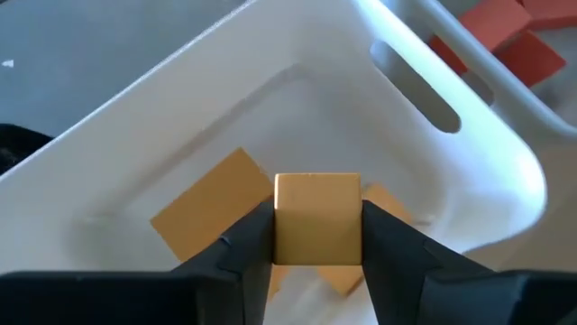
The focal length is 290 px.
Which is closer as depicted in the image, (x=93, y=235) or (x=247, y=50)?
(x=247, y=50)

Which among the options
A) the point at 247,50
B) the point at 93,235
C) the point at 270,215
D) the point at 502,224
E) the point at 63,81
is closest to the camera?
the point at 270,215

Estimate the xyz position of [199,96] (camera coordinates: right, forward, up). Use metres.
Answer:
(-0.047, 0.149, 0.035)

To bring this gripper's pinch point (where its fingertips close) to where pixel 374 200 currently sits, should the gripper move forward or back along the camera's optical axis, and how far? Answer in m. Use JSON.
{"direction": "forward", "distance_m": 0.054}

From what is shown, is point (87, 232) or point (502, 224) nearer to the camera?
point (502, 224)

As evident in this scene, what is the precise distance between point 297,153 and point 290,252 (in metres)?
0.10

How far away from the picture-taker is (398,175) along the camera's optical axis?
0.604 feet

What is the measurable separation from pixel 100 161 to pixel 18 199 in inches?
1.27

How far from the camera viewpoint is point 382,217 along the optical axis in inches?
3.53

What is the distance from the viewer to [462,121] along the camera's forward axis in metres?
0.13

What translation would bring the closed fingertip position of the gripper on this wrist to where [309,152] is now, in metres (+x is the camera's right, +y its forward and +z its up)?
(0.002, 0.076, 0.027)

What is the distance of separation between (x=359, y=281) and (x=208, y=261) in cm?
12.2

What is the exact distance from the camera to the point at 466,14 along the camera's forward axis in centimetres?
17.5

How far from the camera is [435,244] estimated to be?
0.07 meters

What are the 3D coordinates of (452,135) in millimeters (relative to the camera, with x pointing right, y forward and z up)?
(76, 136, 14)

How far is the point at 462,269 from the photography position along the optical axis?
0.06 metres

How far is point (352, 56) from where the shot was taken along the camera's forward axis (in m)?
0.16

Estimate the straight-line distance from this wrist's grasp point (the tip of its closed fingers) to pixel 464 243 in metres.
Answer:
0.07

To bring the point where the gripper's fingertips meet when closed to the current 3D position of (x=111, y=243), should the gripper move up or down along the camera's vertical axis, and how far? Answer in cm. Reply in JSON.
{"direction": "down", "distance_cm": 2.7}

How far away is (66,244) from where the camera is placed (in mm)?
155

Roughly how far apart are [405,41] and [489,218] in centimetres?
8.3

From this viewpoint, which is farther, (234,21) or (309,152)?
(309,152)

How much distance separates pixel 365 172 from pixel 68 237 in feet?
0.57

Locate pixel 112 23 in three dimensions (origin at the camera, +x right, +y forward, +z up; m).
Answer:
(-0.124, 0.200, 0.098)

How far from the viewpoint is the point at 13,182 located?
108 millimetres

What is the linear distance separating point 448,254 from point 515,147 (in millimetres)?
74

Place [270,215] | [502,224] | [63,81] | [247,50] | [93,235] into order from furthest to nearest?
[63,81] > [93,235] > [247,50] > [502,224] > [270,215]
